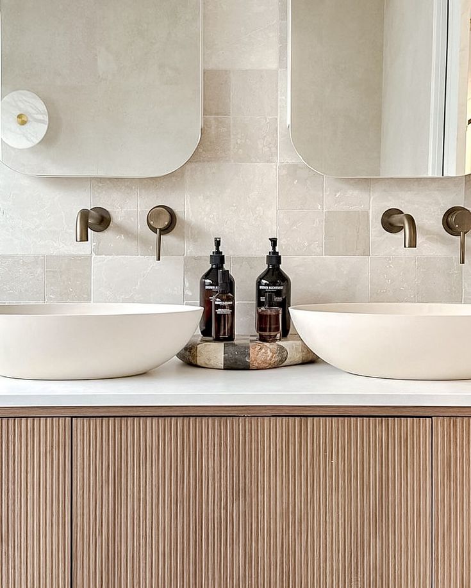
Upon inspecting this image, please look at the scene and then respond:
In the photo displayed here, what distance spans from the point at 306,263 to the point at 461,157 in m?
0.48

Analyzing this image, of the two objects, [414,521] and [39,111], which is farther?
[39,111]

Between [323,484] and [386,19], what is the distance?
3.88 ft

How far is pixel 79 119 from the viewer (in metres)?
1.73

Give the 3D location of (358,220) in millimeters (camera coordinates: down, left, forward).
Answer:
(-194, -323, 1783)

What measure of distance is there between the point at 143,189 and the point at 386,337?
82 cm

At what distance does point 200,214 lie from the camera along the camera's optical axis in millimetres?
1773

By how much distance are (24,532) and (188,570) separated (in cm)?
30

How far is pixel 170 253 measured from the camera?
5.83ft

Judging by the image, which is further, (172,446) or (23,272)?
(23,272)

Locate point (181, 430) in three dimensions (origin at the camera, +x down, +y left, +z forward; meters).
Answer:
(0.24, 0.10, 1.20)

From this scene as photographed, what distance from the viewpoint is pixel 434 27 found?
1736 mm

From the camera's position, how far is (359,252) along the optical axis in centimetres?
178

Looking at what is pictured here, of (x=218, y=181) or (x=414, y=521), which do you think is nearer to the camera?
(x=414, y=521)

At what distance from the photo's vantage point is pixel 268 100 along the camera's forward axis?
1765 millimetres

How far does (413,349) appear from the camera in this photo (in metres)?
1.24

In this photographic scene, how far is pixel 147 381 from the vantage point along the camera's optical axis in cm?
131

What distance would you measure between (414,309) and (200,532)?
773mm

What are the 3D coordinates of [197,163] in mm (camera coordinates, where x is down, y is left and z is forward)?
(-341, 98, 1768)

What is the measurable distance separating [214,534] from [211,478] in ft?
0.34

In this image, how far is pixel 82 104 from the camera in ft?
5.67
